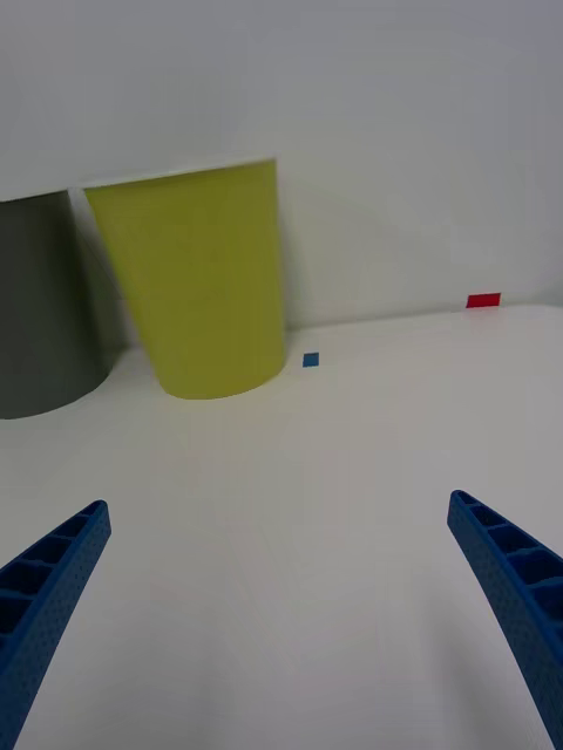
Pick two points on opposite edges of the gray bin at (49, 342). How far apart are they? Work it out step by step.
Physical size ~ 23.5 cm
Edge pixels: (53, 193), (53, 408)
Size in pixels = 408 - 193 = 215 px
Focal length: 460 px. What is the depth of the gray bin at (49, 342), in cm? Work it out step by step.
Distance from the camera = focal length * physical size / size in pixels = 460 * 23.5 / 215 = 50.3 cm
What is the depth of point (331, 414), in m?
0.442
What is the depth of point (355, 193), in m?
0.573
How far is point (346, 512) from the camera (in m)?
0.323
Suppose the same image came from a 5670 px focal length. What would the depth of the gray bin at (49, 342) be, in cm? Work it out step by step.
Distance from the camera = focal length * physical size / size in pixels = 5670 * 23.5 / 215 = 619.7 cm
